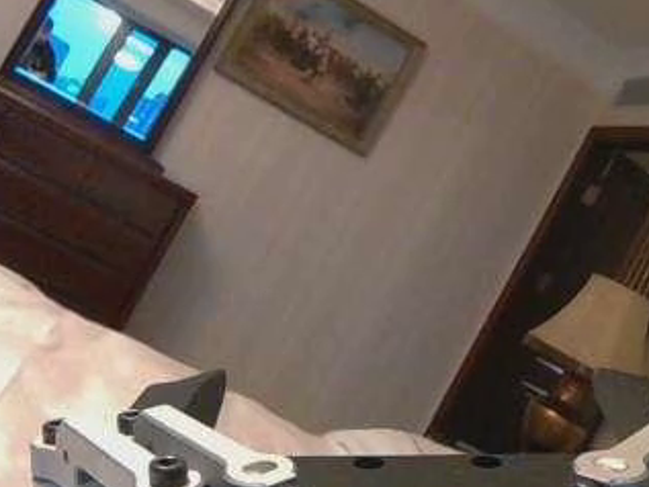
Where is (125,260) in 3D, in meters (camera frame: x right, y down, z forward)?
(-0.754, 0.063, 3.130)

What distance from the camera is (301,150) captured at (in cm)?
371.5

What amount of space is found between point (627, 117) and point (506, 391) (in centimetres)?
140.5

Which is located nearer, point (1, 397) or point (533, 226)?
point (1, 397)

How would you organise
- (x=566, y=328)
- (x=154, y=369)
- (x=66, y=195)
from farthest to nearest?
(x=66, y=195), (x=566, y=328), (x=154, y=369)

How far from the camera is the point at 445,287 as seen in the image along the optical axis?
394.7cm

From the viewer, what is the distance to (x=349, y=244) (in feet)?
12.53

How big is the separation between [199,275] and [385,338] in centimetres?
94.0

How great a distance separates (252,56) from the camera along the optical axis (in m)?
3.60

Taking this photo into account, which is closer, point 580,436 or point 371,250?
point 580,436

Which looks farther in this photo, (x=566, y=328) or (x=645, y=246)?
(x=645, y=246)

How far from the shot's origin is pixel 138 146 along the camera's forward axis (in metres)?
3.54

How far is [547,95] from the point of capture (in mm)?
3938

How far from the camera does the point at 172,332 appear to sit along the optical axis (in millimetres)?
3707

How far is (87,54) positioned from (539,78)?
2.12 metres

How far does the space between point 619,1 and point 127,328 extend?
2610 mm

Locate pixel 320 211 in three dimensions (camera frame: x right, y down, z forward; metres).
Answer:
(-0.017, -0.151, 3.771)

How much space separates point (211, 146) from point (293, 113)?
15.68 inches

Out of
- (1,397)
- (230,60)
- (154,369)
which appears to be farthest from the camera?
(230,60)

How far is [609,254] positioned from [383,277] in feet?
3.42

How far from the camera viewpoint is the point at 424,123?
3820 mm

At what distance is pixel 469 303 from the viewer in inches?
156.78

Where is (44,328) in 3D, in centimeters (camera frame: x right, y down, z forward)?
(-47.3, 14.2, 139.9)
